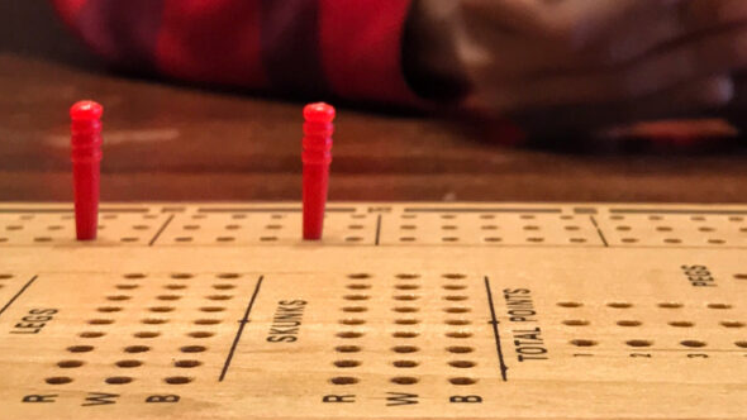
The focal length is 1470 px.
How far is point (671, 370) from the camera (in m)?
0.205
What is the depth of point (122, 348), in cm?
21.0
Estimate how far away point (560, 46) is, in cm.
34.5
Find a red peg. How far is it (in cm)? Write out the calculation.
Location: (86, 165)
Opposite edges: (85, 100), (86, 239)
Span in the image = √((86 − 85)² + (239 − 100)²) = 139 px
True span ≈ 2.4 cm
Depth = focal length × true span ÷ span in the image = 1470 × 2.4 ÷ 139 = 25.4 cm
